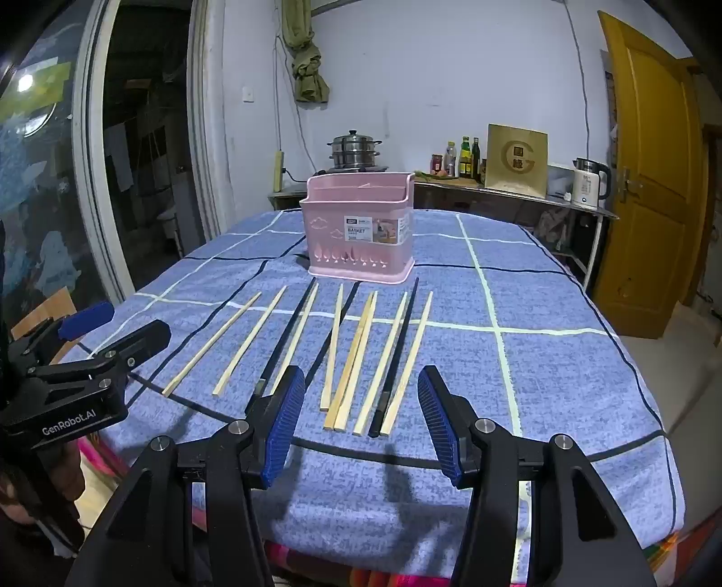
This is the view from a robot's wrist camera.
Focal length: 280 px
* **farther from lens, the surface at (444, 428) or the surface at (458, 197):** the surface at (458, 197)
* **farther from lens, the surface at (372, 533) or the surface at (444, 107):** the surface at (444, 107)
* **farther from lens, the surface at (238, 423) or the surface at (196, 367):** the surface at (196, 367)
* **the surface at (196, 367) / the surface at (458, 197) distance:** 155.6 cm
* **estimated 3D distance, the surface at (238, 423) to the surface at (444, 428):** 6.5 cm
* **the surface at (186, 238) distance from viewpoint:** 177.6 cm
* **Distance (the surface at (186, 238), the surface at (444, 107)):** 200.0 cm
